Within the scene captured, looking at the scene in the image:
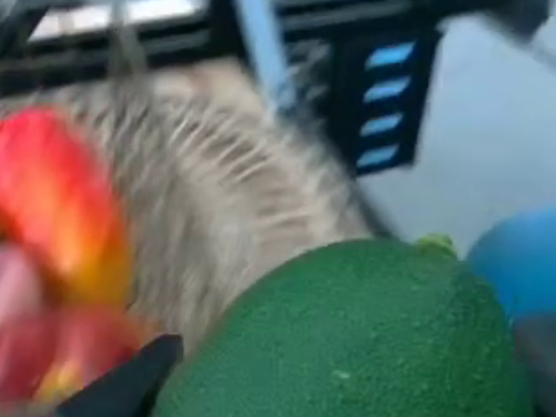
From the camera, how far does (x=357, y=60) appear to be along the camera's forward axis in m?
0.617

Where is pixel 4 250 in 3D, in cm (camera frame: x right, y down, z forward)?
(-12.7, 2.0, 26.5)

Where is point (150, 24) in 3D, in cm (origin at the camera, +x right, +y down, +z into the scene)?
(-12.6, -18.0, 58.3)

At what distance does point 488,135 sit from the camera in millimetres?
1907

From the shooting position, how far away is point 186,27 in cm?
58.2

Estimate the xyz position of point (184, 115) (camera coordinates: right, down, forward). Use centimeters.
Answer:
(-7.7, -7.4, 48.0)

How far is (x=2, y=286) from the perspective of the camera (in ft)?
0.808

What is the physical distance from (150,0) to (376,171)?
0.322 metres

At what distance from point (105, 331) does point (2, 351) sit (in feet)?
0.118

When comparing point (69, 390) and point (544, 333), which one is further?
point (544, 333)

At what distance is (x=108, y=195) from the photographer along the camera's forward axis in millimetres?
300

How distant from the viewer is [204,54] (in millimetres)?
566

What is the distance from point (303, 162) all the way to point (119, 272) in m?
0.179

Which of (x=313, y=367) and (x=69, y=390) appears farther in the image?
(x=69, y=390)

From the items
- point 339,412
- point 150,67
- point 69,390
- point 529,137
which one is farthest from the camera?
point 529,137

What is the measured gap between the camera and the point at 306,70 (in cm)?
62.2

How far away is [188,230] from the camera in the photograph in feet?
1.222

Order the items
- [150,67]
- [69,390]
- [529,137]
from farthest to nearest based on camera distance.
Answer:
[529,137] → [150,67] → [69,390]

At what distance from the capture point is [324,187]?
403mm

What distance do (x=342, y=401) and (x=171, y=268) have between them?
29.3cm

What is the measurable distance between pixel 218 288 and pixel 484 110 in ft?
6.186

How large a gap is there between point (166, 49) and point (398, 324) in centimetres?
52.3

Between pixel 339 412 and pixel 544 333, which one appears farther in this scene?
pixel 544 333
